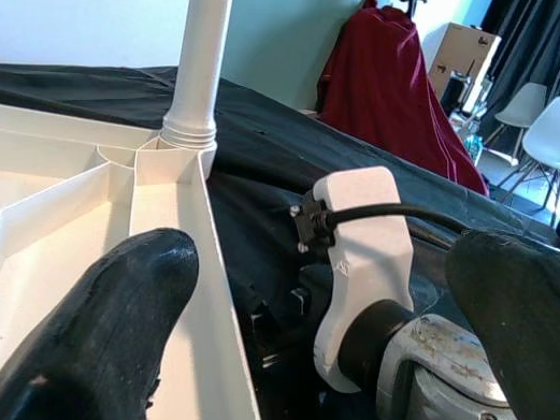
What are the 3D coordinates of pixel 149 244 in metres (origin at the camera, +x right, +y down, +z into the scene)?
(-0.026, 0.007, 0.088)

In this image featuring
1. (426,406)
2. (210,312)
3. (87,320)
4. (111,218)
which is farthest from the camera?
(111,218)

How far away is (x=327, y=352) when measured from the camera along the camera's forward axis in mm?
226

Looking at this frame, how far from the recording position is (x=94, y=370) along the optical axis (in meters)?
0.060

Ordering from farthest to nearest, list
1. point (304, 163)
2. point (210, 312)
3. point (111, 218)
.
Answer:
point (304, 163), point (111, 218), point (210, 312)

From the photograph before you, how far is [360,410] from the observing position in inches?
9.47

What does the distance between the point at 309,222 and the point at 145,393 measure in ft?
0.530

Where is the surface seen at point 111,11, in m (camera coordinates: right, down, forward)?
(-0.256, -0.301, 0.676)

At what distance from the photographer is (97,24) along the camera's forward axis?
664 millimetres

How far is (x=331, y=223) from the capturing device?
0.733ft

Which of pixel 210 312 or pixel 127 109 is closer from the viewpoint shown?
pixel 210 312

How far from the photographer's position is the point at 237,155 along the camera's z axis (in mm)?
484

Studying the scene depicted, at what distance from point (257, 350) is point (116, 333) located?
18.8 cm

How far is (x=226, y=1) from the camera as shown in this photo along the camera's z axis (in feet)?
1.212

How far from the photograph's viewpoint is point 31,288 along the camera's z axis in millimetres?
230

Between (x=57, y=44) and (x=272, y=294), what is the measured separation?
523 millimetres

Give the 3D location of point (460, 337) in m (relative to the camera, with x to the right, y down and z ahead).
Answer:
(0.082, 0.058, 0.198)

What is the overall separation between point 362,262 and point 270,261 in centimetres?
13.1

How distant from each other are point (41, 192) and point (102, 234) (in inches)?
1.79

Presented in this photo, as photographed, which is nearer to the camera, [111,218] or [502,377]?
[502,377]

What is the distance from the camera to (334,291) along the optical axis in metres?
0.228

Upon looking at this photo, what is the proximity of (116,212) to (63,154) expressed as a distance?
0.234 ft

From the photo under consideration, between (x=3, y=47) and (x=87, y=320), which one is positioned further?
(x=3, y=47)
